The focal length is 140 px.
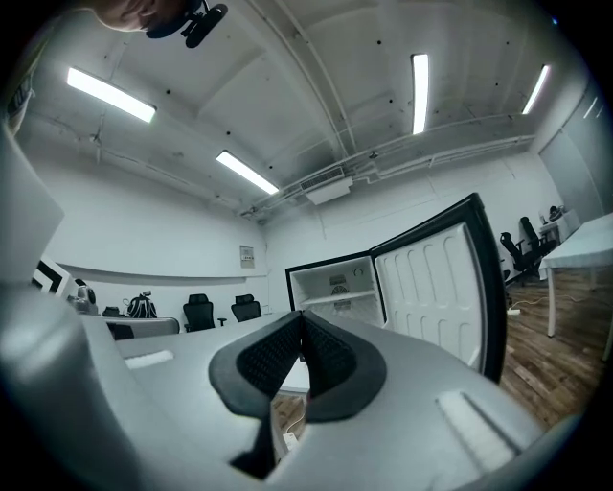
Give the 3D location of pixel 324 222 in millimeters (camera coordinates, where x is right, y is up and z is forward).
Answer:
(413, 459, 3198)

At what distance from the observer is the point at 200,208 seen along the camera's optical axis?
2469 mm

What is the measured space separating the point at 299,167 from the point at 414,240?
293.4 cm

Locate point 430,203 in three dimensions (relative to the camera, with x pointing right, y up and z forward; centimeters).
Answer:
(239.9, 74.5, 222.8)

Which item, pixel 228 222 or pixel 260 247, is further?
pixel 260 247

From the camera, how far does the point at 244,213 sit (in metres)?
3.351

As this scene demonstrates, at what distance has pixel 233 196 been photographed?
2841 millimetres

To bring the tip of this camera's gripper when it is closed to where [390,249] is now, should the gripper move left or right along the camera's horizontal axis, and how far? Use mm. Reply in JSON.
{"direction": "right", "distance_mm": 270}

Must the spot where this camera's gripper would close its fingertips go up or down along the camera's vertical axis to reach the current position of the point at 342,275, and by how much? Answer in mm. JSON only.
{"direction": "down", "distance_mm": 130}

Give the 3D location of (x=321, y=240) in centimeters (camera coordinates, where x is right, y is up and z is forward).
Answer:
(34.4, 5.1, 317.0)

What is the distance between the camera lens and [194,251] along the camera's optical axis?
221.1cm

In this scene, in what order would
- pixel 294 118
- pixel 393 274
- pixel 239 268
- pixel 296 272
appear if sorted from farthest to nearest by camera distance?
pixel 239 268 > pixel 294 118 > pixel 296 272 > pixel 393 274

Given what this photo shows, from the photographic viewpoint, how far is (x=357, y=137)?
2.334 meters

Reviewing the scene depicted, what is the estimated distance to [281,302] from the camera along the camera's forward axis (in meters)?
3.371

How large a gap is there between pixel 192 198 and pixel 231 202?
79.3cm

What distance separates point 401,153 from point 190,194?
4242 mm

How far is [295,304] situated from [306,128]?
249.7 centimetres

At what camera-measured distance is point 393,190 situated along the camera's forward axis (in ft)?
8.499

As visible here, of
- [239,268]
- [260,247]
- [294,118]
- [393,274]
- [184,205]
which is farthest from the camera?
[260,247]

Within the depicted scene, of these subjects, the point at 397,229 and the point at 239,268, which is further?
the point at 239,268

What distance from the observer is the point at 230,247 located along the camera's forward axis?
2925mm

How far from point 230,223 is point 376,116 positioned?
142.99 inches

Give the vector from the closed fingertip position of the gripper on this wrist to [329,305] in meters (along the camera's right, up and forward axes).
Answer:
(0.136, -0.297, 0.656)

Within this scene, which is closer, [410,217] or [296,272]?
[296,272]

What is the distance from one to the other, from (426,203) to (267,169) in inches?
125.21

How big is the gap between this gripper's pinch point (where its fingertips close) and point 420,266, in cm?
34.8

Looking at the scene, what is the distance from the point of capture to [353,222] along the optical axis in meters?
2.890
